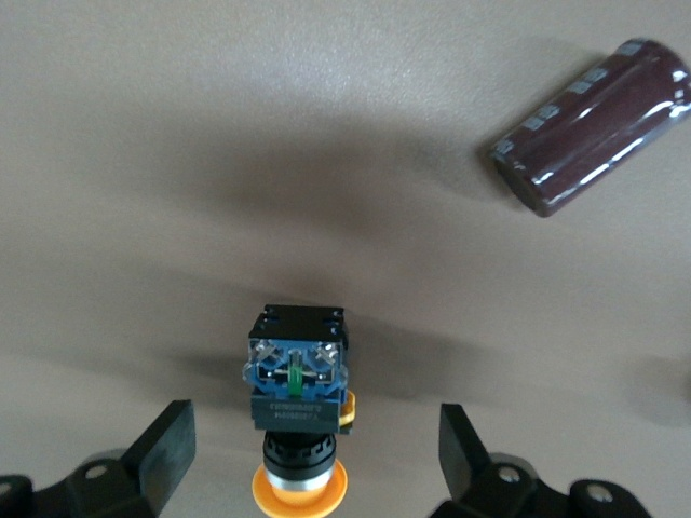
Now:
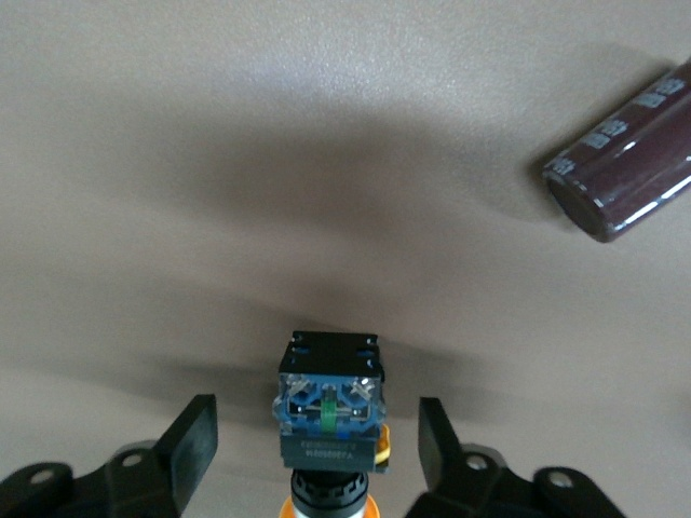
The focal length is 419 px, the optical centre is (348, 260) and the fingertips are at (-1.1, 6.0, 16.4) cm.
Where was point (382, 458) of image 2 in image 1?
[346, 420]
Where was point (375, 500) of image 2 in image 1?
[342, 463]
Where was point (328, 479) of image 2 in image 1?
[297, 441]
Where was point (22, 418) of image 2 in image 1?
[22, 406]
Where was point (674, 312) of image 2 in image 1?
[616, 286]
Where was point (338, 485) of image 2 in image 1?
[306, 446]
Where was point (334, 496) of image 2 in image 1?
[301, 457]
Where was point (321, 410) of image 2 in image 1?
[288, 374]
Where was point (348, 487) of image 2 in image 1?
[315, 448]
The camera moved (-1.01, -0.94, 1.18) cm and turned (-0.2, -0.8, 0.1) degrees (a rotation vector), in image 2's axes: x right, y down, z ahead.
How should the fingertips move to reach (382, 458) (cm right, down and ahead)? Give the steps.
Match in image 1: (346, 420)
Lens distortion: small
Corrected for the turn = (346, 420) rotated by (0.2, 0.8, -0.1) degrees = (352, 418)
Disparity in y = 418 - 458 = -40 px
Pixels from centre = 418 - 260 = 158 px
Depth = (focal length * move down - pixels from centre * move ahead) / disparity = (419 * (-0.94) - 158 * 1.18) / (-40) = (-393.86 - 186.44) / (-40) = -580.3 / (-40) = 14.5 cm
Right of the camera = (x - centre x) * depth / focal length = (382 - 348) * 14.5 / 419 = 1.2 cm
Down from the camera = (y - centre y) * depth / focal length = (458 - 260) * 14.5 / 419 = 6.9 cm
Offset = (right, down, depth) - fingertips = (1.2, 6.9, 14.5) - (-1.1, 6.0, 16.4) = (2.3, 0.9, -1.9) cm
Between the fingers? maybe
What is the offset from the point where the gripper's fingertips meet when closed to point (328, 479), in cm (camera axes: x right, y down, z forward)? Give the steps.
Match in image 1: (297, 441)
Lens distortion: small
Corrected for the turn = (297, 441) rotated by (0.2, 0.8, -0.1) degrees = (303, 439)
Disparity in y = 439 - 479 = -40 px
Pixels from centre = 439 - 260 = 179 px
Depth = (focal length * move down - pixels from centre * move ahead) / disparity = (419 * (-0.94) - 179 * 1.18) / (-40) = (-393.86 - 211.22) / (-40) = -605.08 / (-40) = 15.1 cm
Right of the camera = (x - centre x) * depth / focal length = (328 - 348) * 15.1 / 419 = -0.7 cm
Down from the camera = (y - centre y) * depth / focal length = (479 - 260) * 15.1 / 419 = 7.9 cm
Offset = (right, down, depth) - fingertips = (-0.7, 7.9, 15.1) - (-1.1, 6.0, 16.4) = (0.4, 1.9, -1.3) cm
Between the fingers? no
